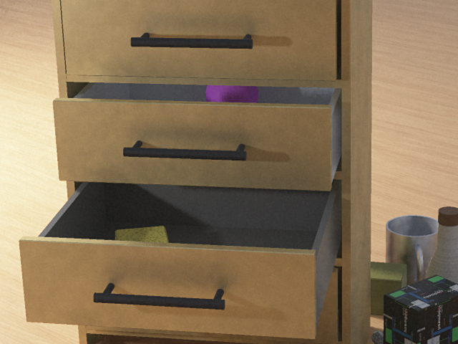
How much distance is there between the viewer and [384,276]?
1.96 meters

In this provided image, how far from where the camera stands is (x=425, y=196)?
7.976 feet

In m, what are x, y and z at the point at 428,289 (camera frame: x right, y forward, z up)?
(0.259, 1.684, -0.153)

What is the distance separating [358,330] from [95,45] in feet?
1.75

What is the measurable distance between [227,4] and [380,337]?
60.2 cm

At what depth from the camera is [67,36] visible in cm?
155.0

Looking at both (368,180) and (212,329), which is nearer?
(212,329)

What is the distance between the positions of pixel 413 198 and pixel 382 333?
598 mm

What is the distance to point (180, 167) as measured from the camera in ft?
4.97

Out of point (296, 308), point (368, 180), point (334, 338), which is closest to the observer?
point (296, 308)

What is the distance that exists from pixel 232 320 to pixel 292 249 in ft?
0.35

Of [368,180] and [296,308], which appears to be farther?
[368,180]

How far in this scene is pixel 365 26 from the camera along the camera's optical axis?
1679 millimetres

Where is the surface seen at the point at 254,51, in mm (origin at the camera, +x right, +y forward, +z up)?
(30, 1512, 141)

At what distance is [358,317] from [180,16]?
1.626 feet

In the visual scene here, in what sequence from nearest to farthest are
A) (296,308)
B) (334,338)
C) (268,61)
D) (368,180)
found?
(296,308)
(268,61)
(334,338)
(368,180)

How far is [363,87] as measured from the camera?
5.544 ft

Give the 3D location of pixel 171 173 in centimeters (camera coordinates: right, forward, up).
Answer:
(-6.8, 152.2, -0.2)

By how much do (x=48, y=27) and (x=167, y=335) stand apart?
223.2cm

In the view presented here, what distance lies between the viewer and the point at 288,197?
166.2 centimetres

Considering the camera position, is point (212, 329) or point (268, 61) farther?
point (268, 61)

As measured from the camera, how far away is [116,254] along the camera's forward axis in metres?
1.41

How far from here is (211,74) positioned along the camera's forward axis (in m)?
1.53
